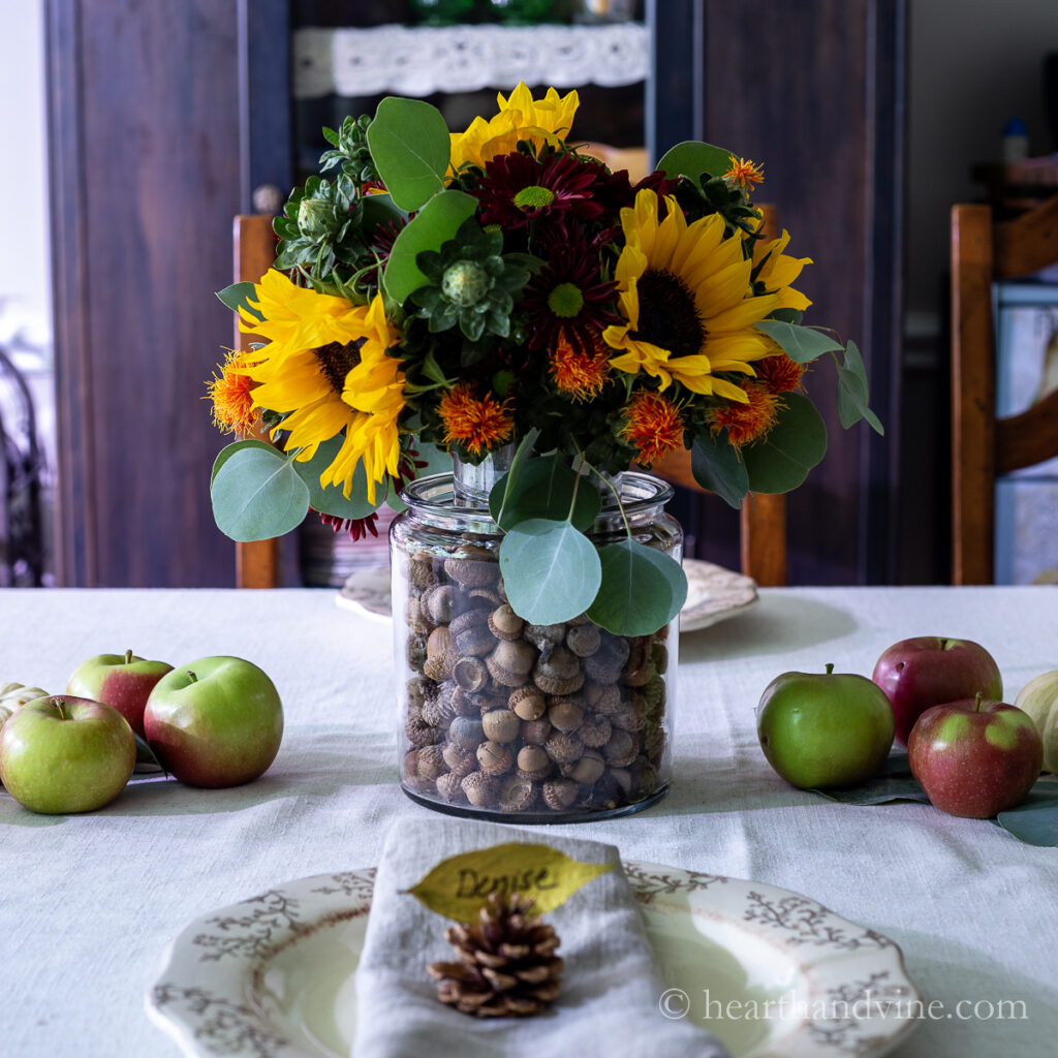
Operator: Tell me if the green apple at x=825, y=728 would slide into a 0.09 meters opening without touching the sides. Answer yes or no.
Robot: yes
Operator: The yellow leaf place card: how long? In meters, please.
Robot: approx. 0.084 meters
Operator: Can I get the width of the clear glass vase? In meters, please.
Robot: approx. 0.161 meters
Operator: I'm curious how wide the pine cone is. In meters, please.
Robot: approx. 0.049 meters
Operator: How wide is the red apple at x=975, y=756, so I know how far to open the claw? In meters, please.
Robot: approx. 0.066 meters
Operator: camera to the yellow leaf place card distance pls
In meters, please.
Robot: approx. 0.783 meters
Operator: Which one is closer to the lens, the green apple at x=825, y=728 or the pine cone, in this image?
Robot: the pine cone
